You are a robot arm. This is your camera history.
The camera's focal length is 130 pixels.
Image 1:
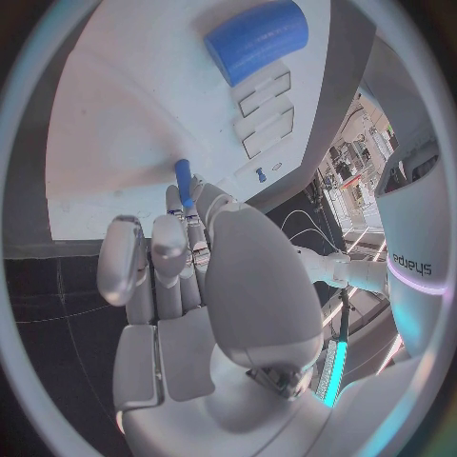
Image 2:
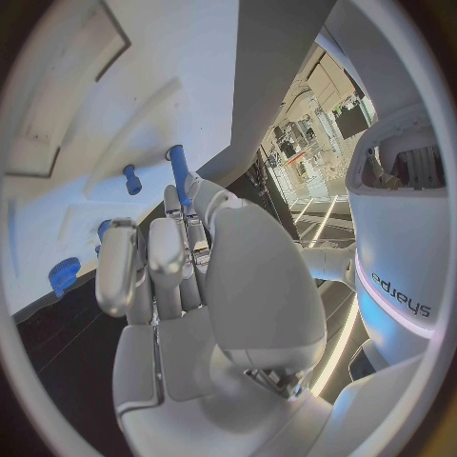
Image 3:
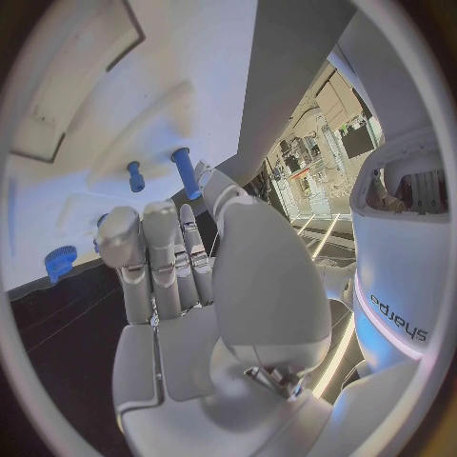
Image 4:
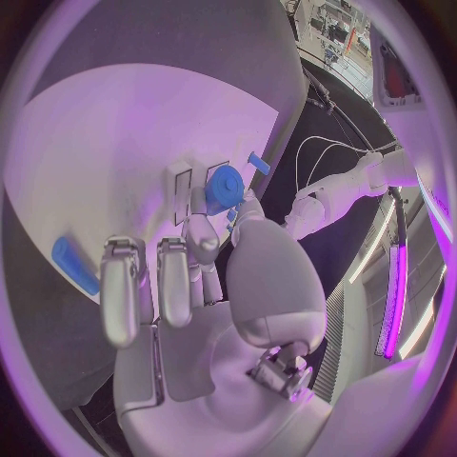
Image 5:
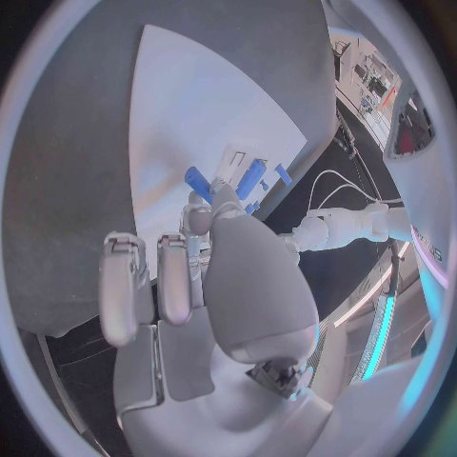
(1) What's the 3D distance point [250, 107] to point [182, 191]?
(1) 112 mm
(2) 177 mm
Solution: (1)
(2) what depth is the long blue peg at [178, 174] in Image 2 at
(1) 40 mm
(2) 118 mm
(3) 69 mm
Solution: (2)
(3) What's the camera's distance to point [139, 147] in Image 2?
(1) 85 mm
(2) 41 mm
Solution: (1)
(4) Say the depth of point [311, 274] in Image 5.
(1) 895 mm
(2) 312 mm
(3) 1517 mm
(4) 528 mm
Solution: (1)
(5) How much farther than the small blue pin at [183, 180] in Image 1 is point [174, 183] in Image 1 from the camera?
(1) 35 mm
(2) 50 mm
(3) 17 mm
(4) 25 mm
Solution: (1)
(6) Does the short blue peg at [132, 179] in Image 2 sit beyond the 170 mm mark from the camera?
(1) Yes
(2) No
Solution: (2)
